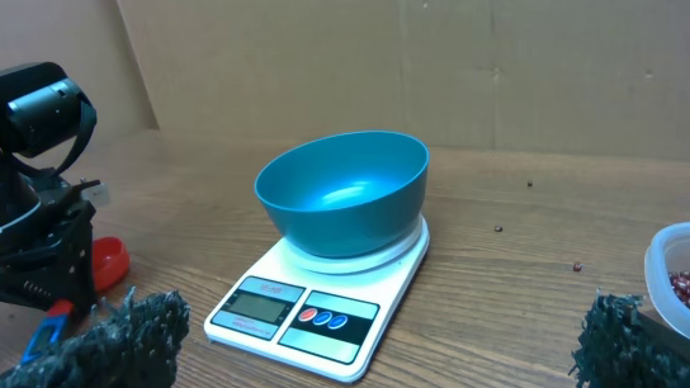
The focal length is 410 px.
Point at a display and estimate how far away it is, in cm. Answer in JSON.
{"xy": [253, 306], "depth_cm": 36.0}
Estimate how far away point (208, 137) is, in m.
0.89
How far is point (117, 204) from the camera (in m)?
0.64
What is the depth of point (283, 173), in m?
0.44
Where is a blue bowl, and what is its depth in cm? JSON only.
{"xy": [339, 188], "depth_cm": 47.2}
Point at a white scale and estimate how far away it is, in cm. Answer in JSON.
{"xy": [306, 311], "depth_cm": 34.3}
